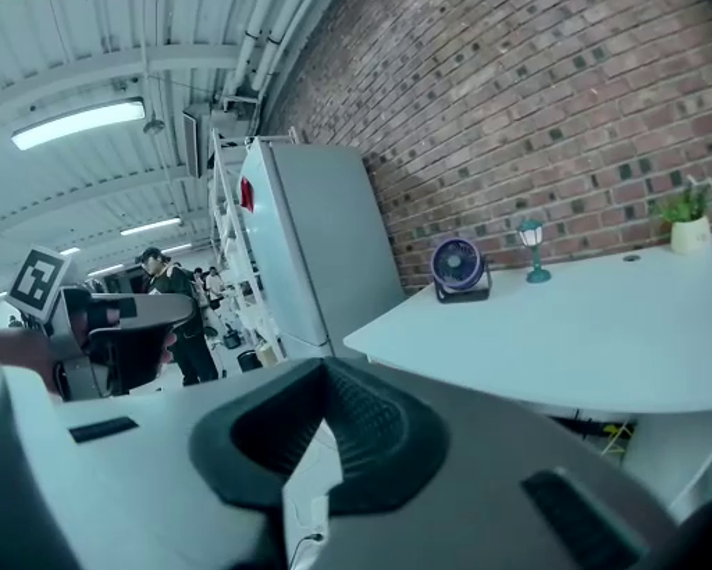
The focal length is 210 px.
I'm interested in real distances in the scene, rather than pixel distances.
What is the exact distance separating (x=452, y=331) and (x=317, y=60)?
1.684 metres

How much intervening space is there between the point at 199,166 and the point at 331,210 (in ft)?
8.178

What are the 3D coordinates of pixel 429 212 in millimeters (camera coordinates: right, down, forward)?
(334, -318, 897)

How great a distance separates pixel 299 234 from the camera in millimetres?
737

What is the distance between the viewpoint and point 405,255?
1.086 metres

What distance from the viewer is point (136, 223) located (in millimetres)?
2820

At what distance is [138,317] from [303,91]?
69.06 inches

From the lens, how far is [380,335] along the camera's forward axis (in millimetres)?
601

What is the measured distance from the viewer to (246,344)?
2985 millimetres

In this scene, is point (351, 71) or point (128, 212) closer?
point (351, 71)

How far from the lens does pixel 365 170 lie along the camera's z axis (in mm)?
975

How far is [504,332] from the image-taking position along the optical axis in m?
0.413

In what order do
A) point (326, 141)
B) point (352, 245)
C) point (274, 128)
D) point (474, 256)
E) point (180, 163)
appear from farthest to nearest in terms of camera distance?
point (180, 163), point (274, 128), point (326, 141), point (352, 245), point (474, 256)

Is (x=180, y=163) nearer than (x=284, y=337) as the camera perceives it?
No

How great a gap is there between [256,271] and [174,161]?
8.603 ft

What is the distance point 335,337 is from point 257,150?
0.787m

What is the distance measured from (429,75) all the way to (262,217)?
3.057 feet

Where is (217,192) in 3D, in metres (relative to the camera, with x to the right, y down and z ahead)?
(-1.211, -0.799, 1.484)

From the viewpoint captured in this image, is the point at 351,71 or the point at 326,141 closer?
the point at 351,71

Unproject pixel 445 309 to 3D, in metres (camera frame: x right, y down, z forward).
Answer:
(0.269, 0.076, 0.627)

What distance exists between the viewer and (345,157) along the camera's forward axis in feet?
2.944

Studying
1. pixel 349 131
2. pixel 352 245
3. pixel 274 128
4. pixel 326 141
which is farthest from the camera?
pixel 274 128

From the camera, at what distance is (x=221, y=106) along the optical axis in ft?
4.174
